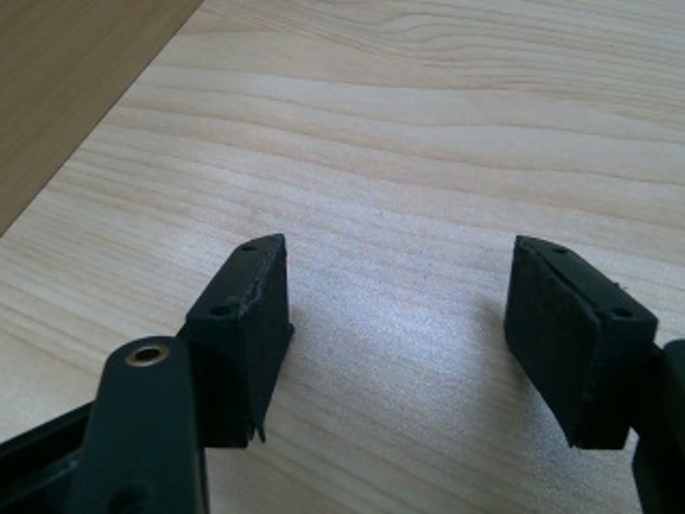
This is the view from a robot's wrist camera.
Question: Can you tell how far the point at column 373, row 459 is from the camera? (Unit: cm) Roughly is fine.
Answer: 10 cm

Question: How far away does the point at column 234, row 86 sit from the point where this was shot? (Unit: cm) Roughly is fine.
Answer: 15 cm

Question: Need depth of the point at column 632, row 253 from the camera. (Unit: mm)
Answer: 117 mm

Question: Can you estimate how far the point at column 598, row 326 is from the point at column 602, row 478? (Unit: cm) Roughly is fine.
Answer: 5 cm

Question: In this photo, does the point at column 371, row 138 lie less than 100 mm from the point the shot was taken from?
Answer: No

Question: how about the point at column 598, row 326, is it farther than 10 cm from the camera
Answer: No

